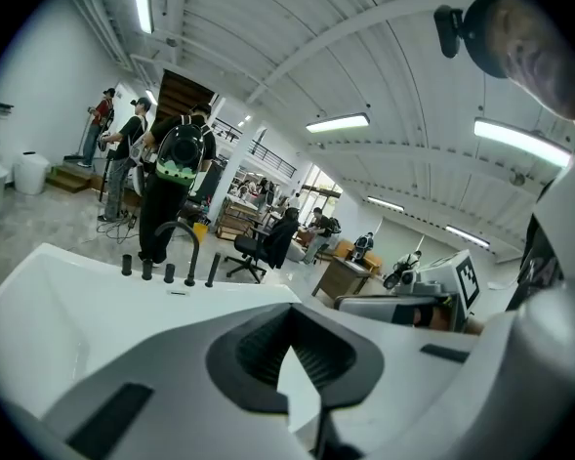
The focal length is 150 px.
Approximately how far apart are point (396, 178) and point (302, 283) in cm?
276.5

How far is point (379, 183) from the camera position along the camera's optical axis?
10.370 ft

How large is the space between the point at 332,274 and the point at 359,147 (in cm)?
207.3

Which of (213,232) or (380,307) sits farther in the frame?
(213,232)

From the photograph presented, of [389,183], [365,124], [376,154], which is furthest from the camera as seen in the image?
[389,183]

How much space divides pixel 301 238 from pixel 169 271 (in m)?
3.754

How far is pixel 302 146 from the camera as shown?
2.981m

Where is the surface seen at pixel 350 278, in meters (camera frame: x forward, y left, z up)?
(1.688, -0.780, -0.599)

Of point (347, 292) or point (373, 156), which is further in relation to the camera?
point (373, 156)

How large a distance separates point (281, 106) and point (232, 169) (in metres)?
1.430

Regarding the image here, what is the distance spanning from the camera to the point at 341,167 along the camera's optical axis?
345.6 cm

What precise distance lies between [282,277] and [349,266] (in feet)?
3.444

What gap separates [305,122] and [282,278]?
2.737 metres

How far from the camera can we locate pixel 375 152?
1.956m

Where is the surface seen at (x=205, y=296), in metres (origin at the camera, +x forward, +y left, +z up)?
(0.591, 0.374, -0.303)

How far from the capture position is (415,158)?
5.060 ft

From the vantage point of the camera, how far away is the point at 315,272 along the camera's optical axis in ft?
10.274

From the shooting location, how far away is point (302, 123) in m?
2.409

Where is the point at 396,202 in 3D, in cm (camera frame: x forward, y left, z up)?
(321.3, -274.3, 69.8)

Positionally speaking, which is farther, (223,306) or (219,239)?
(219,239)

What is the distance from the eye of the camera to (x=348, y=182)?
3.879 m

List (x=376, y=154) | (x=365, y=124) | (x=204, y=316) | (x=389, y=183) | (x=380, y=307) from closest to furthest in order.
1. (x=380, y=307)
2. (x=204, y=316)
3. (x=365, y=124)
4. (x=376, y=154)
5. (x=389, y=183)

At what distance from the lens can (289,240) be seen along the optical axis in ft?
5.442
